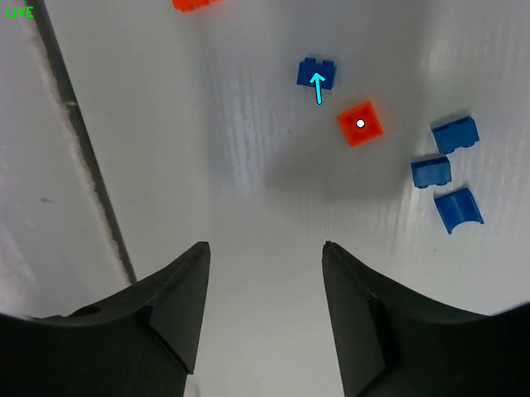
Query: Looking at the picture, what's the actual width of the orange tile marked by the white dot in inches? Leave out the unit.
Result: 0.6
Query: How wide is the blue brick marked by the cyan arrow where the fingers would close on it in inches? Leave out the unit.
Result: 0.6
